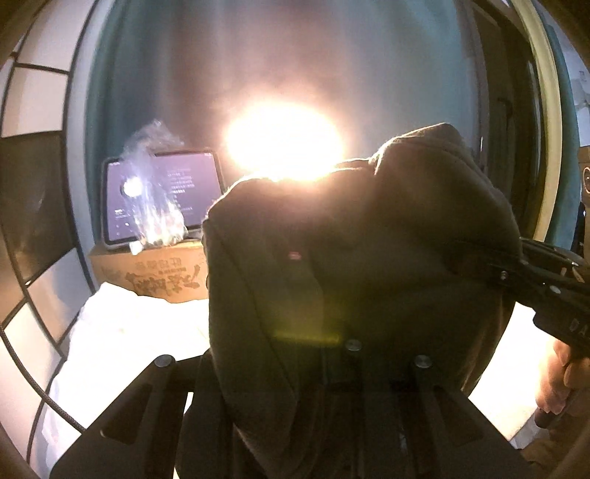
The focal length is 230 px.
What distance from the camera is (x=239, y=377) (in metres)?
0.06

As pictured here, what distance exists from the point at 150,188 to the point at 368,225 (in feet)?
1.22

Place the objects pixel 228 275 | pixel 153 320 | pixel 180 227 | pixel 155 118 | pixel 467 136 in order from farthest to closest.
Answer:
1. pixel 467 136
2. pixel 155 118
3. pixel 180 227
4. pixel 153 320
5. pixel 228 275

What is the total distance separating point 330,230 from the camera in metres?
0.09

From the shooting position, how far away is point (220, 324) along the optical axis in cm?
6.4

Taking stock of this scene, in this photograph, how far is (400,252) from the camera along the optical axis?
0.09 metres

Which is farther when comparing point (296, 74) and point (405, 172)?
point (296, 74)

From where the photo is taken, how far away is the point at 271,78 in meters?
0.38

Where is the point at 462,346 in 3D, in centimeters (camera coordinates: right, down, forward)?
(7.7, 4.6, 7.5)

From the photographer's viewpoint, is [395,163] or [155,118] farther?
[155,118]

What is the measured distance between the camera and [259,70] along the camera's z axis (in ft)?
1.19

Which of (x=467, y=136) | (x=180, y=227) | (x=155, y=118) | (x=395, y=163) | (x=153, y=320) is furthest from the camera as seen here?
(x=467, y=136)

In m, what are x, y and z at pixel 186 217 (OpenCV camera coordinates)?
(-0.188, -0.049, 0.371)

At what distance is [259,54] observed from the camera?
0.34 m

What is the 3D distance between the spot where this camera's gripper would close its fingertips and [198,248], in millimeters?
294

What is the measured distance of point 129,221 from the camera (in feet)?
1.01

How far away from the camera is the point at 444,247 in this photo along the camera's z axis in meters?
0.09

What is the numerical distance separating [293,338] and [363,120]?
488 millimetres

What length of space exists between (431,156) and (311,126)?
408 mm

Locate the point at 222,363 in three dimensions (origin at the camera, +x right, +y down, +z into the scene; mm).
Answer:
(-22, 37, 61)

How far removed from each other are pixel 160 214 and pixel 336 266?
0.34m

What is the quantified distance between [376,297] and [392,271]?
0.49 inches

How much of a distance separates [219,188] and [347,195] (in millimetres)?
382

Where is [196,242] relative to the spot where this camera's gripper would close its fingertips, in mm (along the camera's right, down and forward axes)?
(-167, -39, 240)

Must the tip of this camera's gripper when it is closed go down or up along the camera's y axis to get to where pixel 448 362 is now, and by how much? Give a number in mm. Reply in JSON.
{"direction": "down", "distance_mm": 18}

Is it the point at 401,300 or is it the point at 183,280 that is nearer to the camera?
the point at 401,300

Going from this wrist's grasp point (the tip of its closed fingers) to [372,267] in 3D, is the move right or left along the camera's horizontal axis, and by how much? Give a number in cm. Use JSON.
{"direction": "right", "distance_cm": 3.1}
